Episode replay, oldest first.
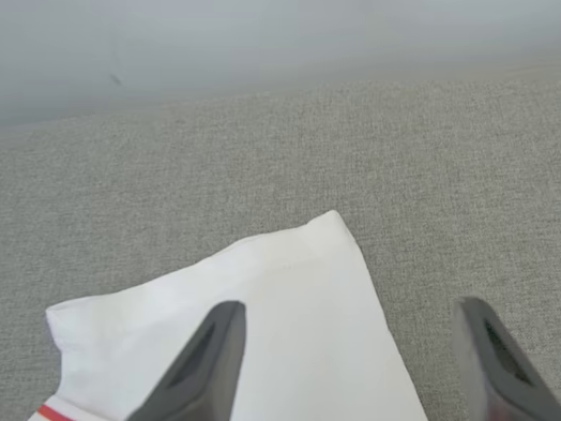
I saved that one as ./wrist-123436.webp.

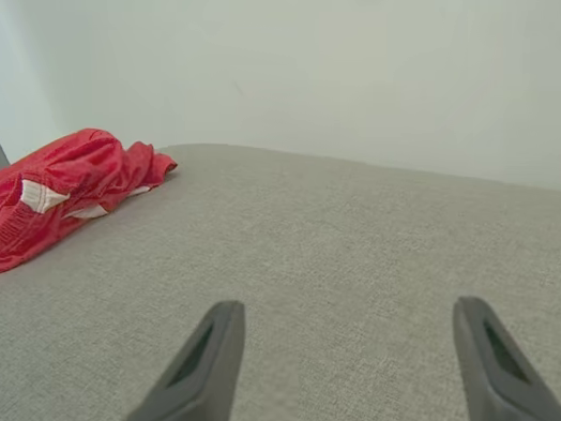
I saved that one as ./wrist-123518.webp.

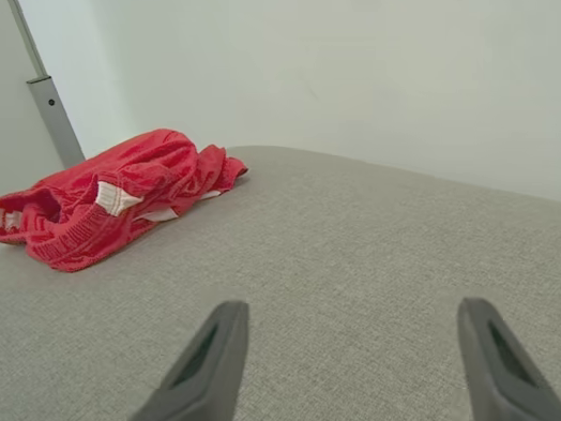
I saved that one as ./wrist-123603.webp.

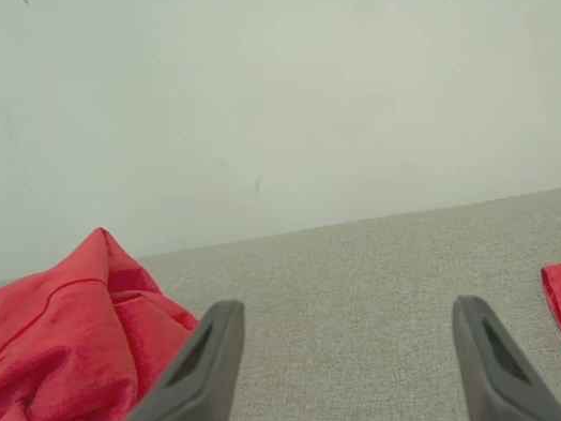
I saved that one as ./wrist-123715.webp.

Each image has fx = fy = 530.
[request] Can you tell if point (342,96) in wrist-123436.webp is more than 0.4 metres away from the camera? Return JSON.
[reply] {"answer": false}
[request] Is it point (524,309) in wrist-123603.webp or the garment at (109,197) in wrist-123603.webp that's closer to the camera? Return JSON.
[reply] {"answer": "point (524,309) in wrist-123603.webp"}
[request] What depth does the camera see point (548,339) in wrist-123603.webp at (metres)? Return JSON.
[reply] {"answer_m": 0.227}
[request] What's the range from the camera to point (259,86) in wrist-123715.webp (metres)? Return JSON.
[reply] {"answer_m": 0.615}
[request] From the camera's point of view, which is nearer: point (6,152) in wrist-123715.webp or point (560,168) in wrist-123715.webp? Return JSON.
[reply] {"answer": "point (560,168) in wrist-123715.webp"}
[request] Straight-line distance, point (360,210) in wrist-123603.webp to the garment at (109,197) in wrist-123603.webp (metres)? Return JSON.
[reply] {"answer_m": 0.179}
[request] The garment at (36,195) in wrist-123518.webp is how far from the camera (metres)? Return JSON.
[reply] {"answer_m": 0.415}
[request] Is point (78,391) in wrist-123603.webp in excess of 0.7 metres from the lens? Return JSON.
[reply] {"answer": false}
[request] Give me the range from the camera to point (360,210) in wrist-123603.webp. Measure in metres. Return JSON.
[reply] {"answer_m": 0.396}
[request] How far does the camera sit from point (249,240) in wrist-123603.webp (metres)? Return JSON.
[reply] {"answer_m": 0.385}
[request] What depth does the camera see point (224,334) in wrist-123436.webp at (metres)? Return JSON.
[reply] {"answer_m": 0.096}
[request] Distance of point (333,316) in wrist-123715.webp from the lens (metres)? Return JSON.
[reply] {"answer_m": 0.323}
